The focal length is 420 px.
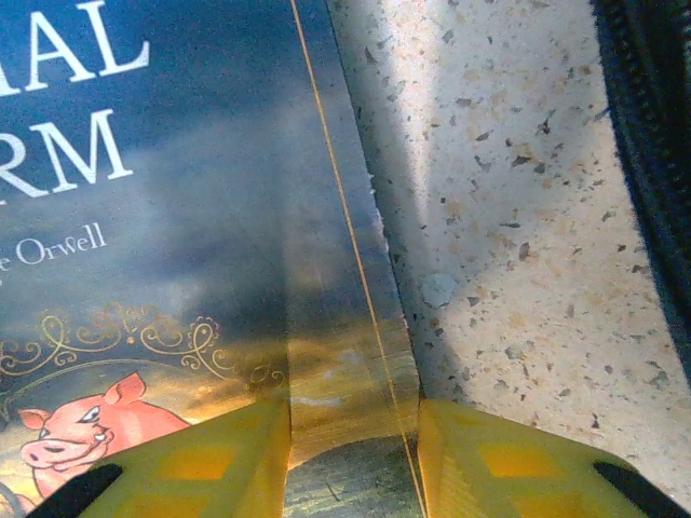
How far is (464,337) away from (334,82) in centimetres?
6.2

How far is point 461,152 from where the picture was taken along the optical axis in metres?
0.089

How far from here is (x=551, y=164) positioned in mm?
84

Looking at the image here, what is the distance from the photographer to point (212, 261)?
88 mm

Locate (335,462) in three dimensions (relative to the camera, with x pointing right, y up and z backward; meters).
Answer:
(-0.003, -0.046, -0.097)

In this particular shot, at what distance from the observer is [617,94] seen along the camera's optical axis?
7.9cm

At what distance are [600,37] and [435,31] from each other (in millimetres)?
31

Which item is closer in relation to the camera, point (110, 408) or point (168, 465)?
point (168, 465)

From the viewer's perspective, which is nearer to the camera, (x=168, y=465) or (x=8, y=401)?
(x=168, y=465)

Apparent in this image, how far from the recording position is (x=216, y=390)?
0.092m

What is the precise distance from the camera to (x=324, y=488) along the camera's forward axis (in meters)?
0.098

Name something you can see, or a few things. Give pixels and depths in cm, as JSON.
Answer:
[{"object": "glossy Animal Farm paperback", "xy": [162, 216], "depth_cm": 8.6}]

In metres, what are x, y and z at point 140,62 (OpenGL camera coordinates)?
(-0.042, 0.041, -0.084)

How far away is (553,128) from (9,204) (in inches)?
4.33

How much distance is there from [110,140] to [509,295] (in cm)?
8.8

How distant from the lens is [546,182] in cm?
8.5

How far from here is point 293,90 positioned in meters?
0.087
